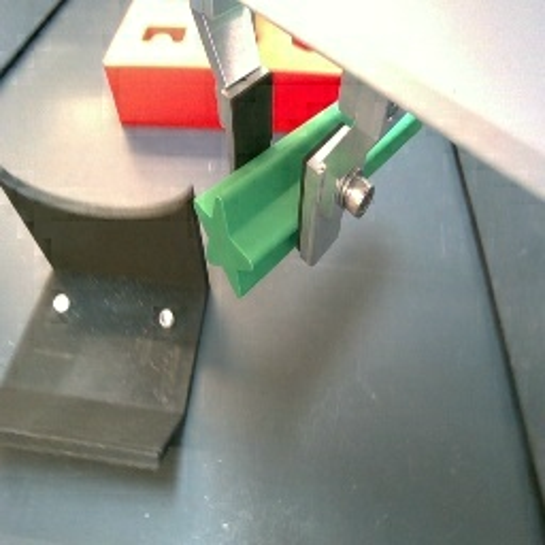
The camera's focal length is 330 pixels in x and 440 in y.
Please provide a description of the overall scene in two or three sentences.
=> A metal gripper holds a long green bar with a star-shaped cross-section above a dark grey surface. A black bracket-like fixture with a curved upper edge and two light, round spots on its base stands to the left. A red box-like object with a lighter top and cut-out openings is visible in the background.
How far is the spot at pixel 333,156 from where the picture was taken? Use a full sentence.
=> From the viewpoint of this photo, the spot at pixel 333,156 is 4.1 in away.
Which is further off, the spot at pixel 133,52 or the dark fixture at 96,322? Use a full sentence.
=> Given the spot at pixel 133,52 and the dark fixture at 96,322, the farther one from the lens is the spot at pixel 133,52.
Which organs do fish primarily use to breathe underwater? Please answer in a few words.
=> Their gills
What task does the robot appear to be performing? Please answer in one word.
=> Insertion
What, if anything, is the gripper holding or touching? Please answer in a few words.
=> A green star-shaped bar
how far away is the spot at pixel 182,184 from the camera in this shot
Use a full sentence.
=> The distance from the camera to the spot at pixel 182,184 is 11.9 in.
